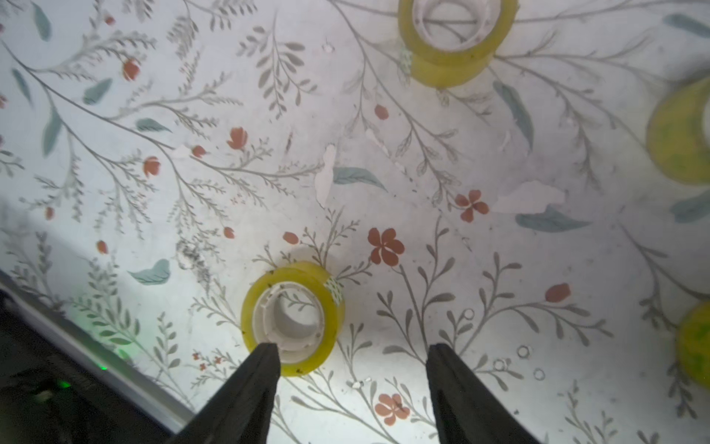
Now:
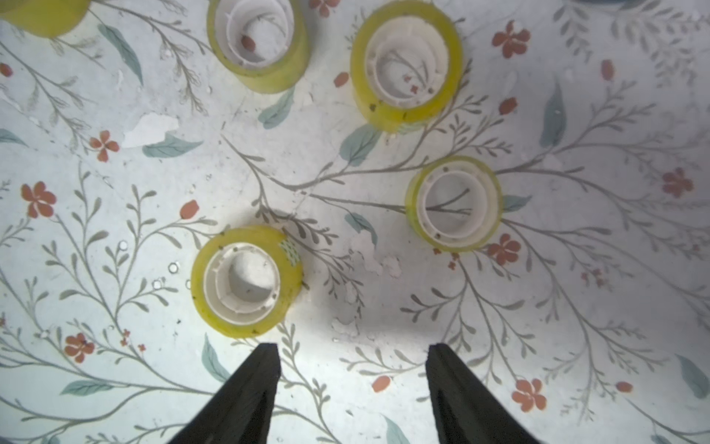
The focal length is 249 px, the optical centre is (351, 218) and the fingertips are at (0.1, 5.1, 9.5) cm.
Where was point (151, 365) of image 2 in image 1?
out of view
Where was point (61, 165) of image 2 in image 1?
[418, 216]
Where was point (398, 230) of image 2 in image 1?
out of view
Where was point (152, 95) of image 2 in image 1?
[540, 162]
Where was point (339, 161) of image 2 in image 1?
out of view
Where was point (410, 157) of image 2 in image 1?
out of view
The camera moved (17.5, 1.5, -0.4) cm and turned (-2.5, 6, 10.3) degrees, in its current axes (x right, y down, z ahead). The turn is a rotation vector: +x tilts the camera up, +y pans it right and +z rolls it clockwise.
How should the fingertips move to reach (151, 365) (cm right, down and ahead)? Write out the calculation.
Match in image 1: out of view, so can't triangulate
Estimated depth ≈ 13.8 cm
Right of the camera ≈ -11.1 cm
Down from the camera ≈ 7.7 cm
Offset = (right, down, depth) - fingertips = (-11.1, 7.7, 13.8) - (0.1, 5.1, 9.5) = (-11.2, 2.6, 4.3) cm
Between the fingers? no
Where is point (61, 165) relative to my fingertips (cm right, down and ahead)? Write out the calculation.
Match in image 1: (418, 216)
Lens distortion: small
Without the rotation = (418, 216) rotated by (2.5, -6, -10.3) degrees = (389, 196)
Shift in x = 389 - 61 = 328 px
Pixels from centre = 389 - 351 = 38 px
Depth = (focal length × move right - pixels from centre × move ahead) / shift = (249 × 17.5 - 38 × (-0.4)) / 328 = (4357.5 - (-15.2)) / 328 = 4372.7 / 328 = 13.3 cm
Right of the camera ≈ -15.6 cm
Down from the camera ≈ -2.6 cm
Offset = (right, down, depth) - fingertips = (-15.6, -2.6, 13.3) - (0.1, 5.1, 9.5) = (-15.7, -7.7, 3.8) cm
Between the fingers? no
